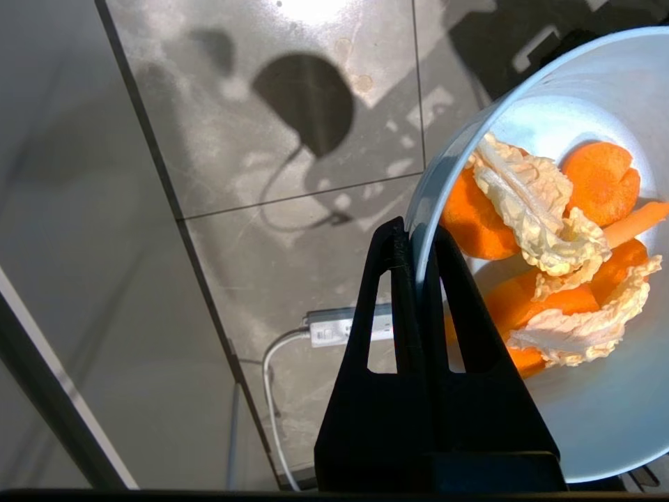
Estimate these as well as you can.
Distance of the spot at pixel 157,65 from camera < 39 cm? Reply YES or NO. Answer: NO
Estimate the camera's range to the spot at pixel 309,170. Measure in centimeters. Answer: about 68.0 cm
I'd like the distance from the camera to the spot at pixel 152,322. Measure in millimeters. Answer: about 433 mm
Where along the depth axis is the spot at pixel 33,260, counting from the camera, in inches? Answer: about 10.8 in
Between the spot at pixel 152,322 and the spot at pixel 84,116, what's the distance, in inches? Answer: about 7.4 in
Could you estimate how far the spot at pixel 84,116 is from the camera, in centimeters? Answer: about 39.0 cm
